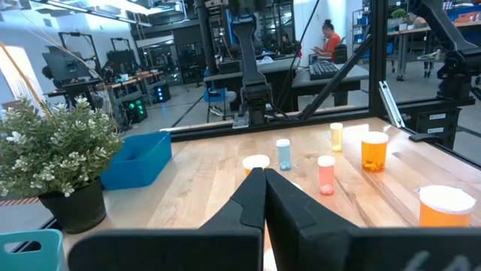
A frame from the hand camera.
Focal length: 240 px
- Facing the lens head-on, would the teal bin located at (43, 260) be off to your left or right?
- right
- To get the small white cap located at (326, 161) more centred, should the arm rotate the camera a bit right?
- yes
- In the camera view, which side of the small white cap located at (326, 161), left or right, faces away from the gripper?
- right
